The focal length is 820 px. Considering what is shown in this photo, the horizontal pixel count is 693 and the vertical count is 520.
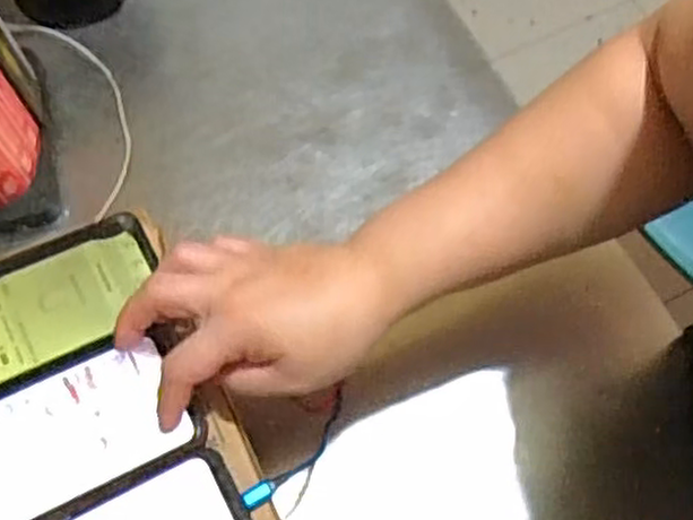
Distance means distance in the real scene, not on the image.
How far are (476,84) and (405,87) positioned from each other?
0.057 meters

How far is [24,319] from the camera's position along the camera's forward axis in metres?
0.486

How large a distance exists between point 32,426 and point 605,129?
0.346 metres

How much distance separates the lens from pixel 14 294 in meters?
0.493

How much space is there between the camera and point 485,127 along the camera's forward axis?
652mm

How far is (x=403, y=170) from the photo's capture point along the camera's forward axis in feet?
2.074

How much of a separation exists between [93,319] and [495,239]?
0.778 feet

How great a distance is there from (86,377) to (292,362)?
129mm

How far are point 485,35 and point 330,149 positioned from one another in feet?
3.581

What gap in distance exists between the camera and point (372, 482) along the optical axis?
0.547 m

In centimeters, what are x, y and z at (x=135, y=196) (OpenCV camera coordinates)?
(-15.6, -4.7, 62.4)

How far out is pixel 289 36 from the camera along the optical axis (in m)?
0.692

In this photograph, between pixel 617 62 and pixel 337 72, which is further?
pixel 337 72

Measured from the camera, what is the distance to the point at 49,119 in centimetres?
65.2

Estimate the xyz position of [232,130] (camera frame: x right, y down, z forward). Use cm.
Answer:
(-8.8, -10.0, 65.3)

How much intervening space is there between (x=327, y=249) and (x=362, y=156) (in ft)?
0.688

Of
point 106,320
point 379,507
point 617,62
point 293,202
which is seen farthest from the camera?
point 293,202

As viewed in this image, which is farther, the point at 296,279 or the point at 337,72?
the point at 337,72

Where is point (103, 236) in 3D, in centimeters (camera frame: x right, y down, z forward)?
(-14.6, -1.4, 51.1)

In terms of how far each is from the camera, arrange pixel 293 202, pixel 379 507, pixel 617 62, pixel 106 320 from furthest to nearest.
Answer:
pixel 293 202 > pixel 379 507 > pixel 106 320 > pixel 617 62

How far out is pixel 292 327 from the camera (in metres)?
0.420

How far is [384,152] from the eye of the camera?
641mm

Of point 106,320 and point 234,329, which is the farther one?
point 106,320
